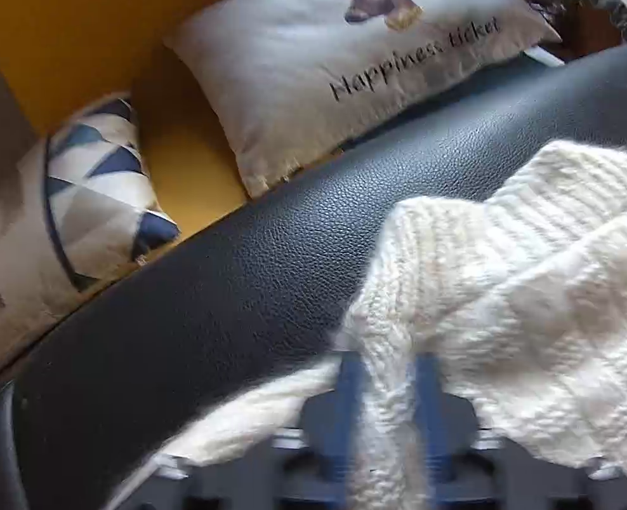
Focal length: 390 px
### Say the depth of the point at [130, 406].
5.8 in or so.

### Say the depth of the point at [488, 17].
16.8 in or so.

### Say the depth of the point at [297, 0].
16.7 in or so.

